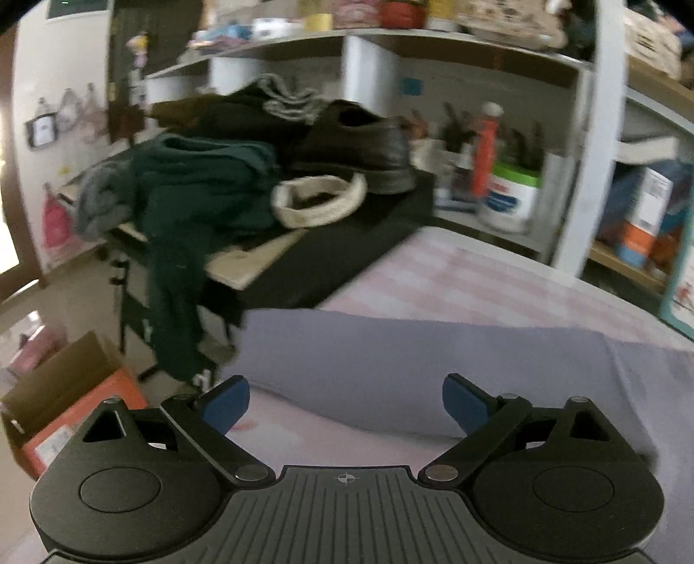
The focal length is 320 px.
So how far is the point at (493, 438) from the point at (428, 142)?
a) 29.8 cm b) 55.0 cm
b)
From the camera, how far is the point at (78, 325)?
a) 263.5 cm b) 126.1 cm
b)
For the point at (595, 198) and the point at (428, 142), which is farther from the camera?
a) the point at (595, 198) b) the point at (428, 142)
b)
